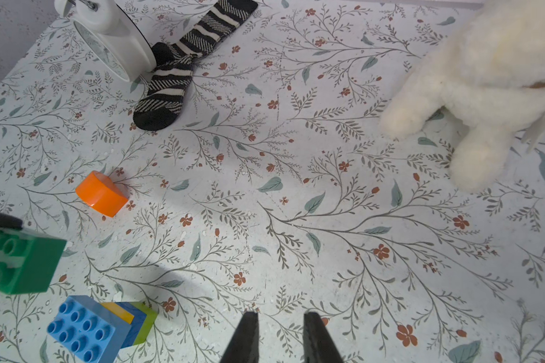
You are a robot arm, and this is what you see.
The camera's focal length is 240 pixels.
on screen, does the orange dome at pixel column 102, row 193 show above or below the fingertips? Above
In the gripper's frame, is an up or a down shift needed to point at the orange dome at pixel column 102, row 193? Down
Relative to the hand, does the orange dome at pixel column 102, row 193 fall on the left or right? Left
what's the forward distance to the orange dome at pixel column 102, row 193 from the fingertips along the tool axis 222 millimetres
